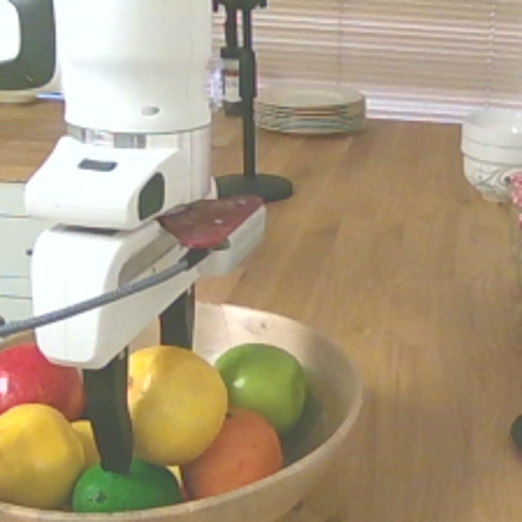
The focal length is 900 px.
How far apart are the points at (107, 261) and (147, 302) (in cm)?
7.6
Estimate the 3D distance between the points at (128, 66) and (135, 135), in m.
0.039
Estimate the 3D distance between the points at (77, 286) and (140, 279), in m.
0.060
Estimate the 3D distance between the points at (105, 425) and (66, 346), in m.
0.089
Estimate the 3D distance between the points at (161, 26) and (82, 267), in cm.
14.0
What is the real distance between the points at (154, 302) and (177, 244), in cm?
4.5
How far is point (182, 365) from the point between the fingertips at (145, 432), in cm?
5.3
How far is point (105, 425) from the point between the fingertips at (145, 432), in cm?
6.3
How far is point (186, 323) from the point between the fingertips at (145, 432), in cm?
8.0
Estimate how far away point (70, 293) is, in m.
0.488
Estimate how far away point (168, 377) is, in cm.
65.3
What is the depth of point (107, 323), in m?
0.508
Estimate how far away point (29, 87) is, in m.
0.544
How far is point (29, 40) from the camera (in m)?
0.519
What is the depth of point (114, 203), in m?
0.482
